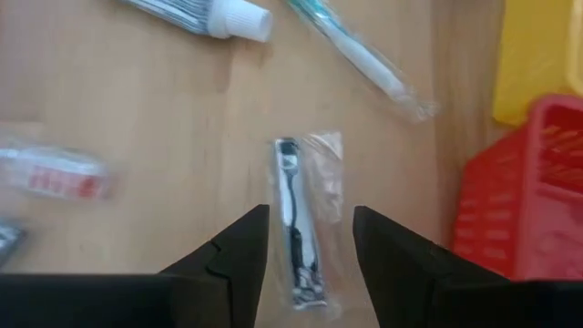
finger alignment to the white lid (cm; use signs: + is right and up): (-3.1, 7.2)
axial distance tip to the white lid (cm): 6.3
